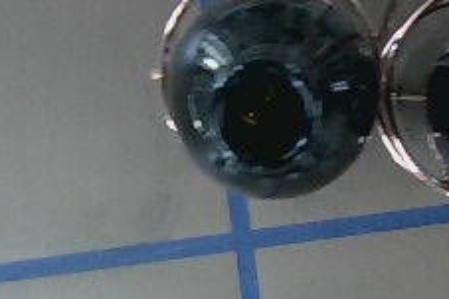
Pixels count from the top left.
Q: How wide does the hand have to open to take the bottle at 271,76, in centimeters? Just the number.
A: 7.0
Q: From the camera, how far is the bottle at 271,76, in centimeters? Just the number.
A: 22.3
